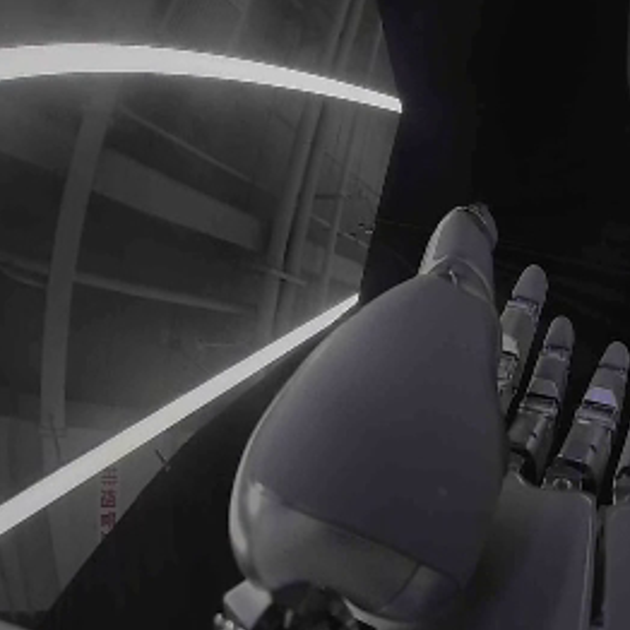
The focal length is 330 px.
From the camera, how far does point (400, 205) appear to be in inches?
67.62

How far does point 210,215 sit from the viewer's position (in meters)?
2.632

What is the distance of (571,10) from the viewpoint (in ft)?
2.370

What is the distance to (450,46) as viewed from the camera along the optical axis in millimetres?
1241

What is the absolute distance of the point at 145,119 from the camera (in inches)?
83.09

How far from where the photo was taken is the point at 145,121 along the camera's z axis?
2.117 metres

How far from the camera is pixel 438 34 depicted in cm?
124.7

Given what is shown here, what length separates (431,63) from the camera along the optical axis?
135.9 centimetres

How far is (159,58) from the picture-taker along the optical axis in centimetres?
137.6
